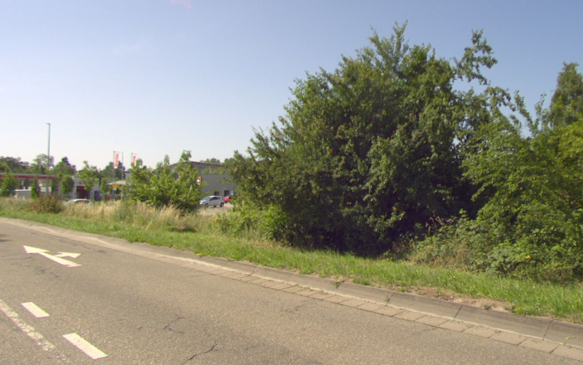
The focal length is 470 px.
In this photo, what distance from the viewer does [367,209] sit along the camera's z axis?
479 inches

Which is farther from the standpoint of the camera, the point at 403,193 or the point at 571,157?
the point at 403,193

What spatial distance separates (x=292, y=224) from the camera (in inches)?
529

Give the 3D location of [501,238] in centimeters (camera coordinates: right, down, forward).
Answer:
(427, 112, 922)

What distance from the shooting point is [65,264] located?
1085 centimetres

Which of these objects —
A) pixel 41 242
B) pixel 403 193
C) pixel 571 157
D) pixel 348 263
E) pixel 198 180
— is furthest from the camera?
pixel 198 180

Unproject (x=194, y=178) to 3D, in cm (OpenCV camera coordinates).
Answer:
(-564, -21, 2858)

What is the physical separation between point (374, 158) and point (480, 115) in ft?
9.08

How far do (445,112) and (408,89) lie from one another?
234 centimetres

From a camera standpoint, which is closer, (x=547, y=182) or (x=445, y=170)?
(x=547, y=182)

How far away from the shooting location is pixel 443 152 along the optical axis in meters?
11.5

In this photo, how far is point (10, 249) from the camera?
14225 millimetres

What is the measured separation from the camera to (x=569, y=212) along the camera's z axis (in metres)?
7.27

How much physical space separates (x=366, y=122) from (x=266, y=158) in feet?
8.79

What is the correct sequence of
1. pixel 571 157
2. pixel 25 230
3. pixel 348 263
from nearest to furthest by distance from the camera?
pixel 571 157 < pixel 348 263 < pixel 25 230

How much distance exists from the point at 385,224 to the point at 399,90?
3.53 m

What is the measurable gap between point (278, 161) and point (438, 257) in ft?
15.6

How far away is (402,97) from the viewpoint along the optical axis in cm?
1290

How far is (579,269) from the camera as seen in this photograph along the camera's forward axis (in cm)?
708

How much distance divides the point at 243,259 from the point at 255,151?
123 inches

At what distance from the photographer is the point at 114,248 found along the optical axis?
13.4 metres

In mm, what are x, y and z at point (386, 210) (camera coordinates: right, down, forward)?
(2348, 658, 11433)

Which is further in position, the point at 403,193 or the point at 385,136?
the point at 385,136
